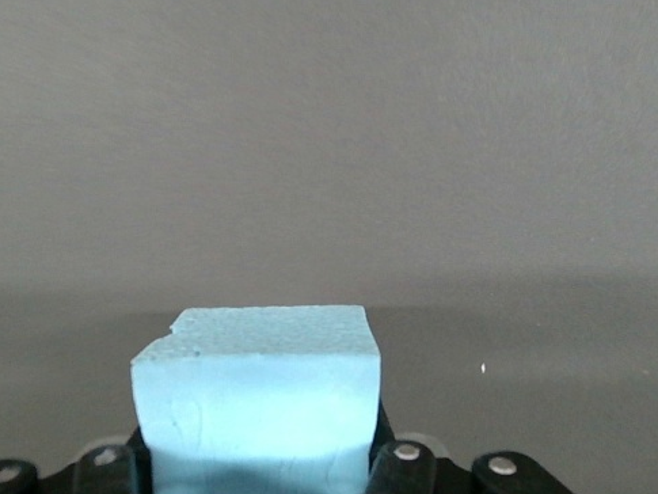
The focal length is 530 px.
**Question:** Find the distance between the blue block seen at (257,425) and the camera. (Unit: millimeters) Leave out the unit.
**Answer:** 119

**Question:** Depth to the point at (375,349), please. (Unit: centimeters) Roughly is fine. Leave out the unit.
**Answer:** 13

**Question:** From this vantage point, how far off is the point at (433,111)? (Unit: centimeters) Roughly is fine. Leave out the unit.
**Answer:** 22

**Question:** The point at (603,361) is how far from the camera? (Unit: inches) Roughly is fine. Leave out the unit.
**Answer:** 9

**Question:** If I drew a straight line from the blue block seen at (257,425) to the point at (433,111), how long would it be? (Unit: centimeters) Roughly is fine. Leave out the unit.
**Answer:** 15

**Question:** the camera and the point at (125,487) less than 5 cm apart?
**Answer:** No

